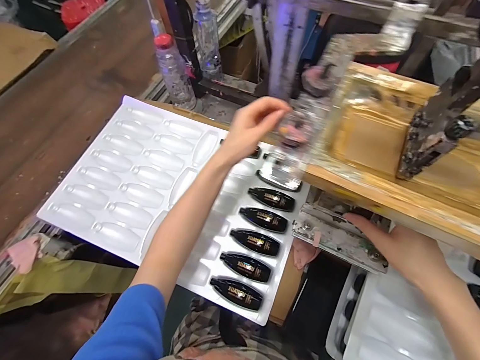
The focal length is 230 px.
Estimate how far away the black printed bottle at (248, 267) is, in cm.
43.4
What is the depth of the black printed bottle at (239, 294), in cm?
41.8
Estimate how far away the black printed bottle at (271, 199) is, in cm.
49.2
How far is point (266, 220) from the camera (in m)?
0.477
